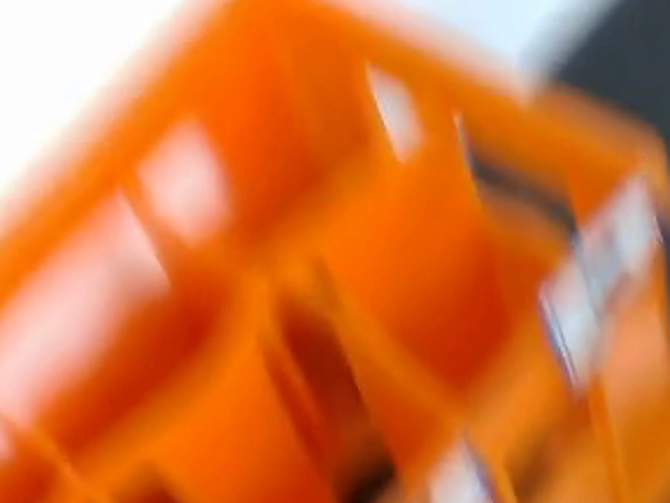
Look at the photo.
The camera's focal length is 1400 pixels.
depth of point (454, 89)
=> about 39.2 cm
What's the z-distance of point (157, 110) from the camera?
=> about 40.2 cm
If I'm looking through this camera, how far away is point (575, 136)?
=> about 37.0 cm
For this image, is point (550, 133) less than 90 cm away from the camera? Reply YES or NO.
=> YES
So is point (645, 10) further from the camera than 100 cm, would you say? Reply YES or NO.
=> NO
